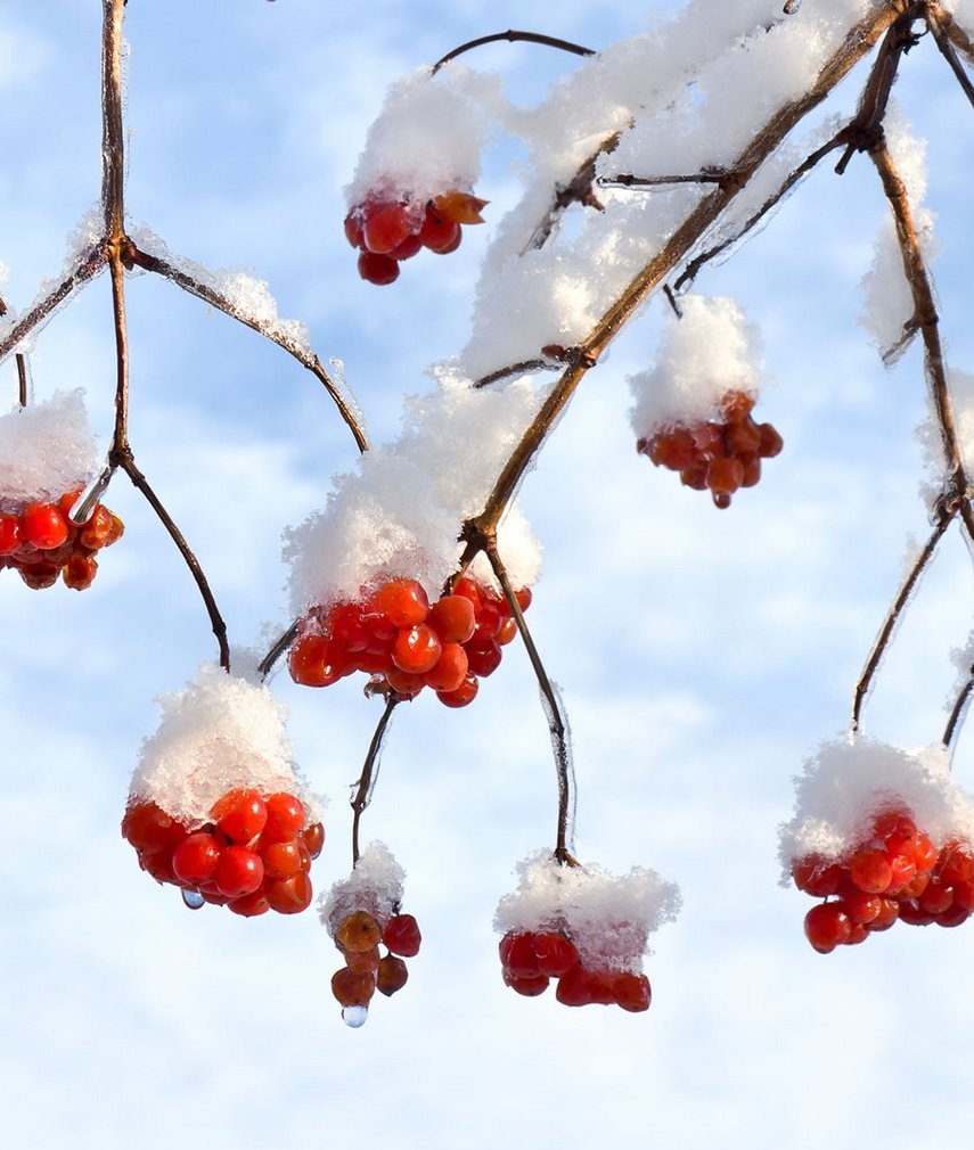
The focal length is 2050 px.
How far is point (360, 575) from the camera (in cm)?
34.8
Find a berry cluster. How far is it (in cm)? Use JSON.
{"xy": [409, 640], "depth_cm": 34.4}
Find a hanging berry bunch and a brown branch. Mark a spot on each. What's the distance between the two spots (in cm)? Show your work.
Hanging berry bunch: at (223, 802), depth ≈ 35.9 cm
Brown branch: at (550, 711), depth ≈ 36.4 cm
Gap across the image ≈ 5.9 cm
Depth gap = 36.4 - 35.9 = 0.5 cm
Total distance = √(gap across the image² + depth gap²) = √(5.9² + 0.5²) = 5.9 cm
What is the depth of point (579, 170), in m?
0.452
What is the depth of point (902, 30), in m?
0.397
